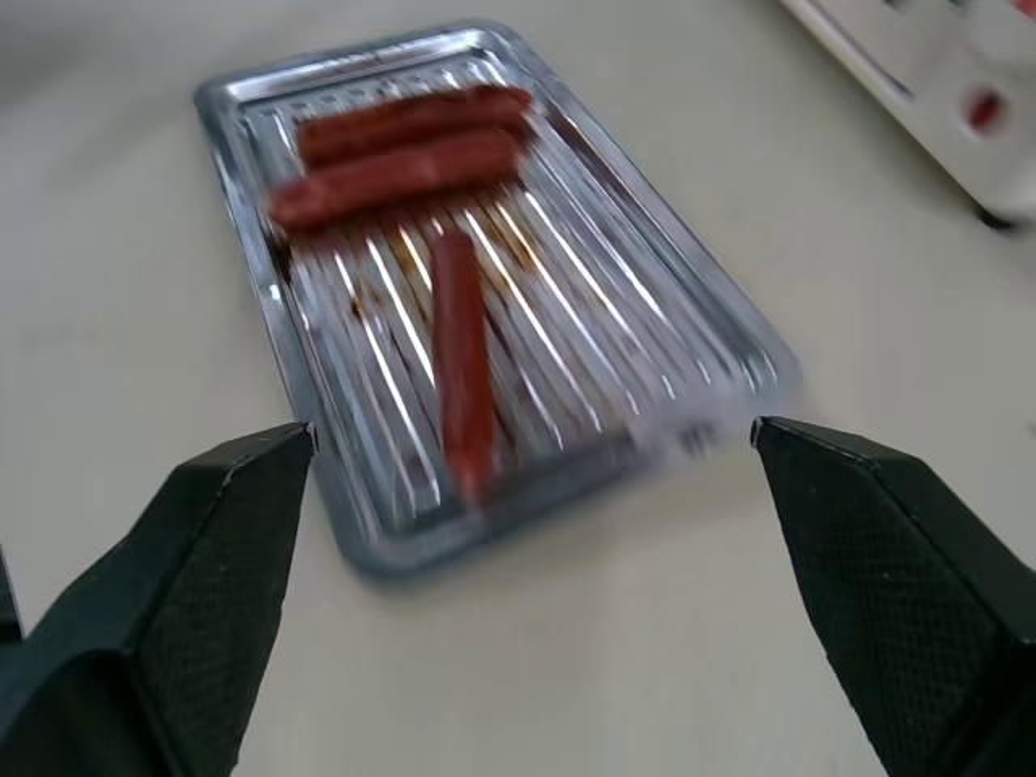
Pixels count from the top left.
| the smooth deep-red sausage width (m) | 0.016 |
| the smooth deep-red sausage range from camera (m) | 0.199 |
